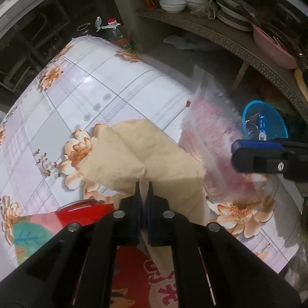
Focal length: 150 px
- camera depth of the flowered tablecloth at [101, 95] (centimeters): 22.6
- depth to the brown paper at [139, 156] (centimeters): 13.8
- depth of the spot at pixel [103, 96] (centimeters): 22.4
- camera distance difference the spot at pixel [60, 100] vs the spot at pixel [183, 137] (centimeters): 4.8
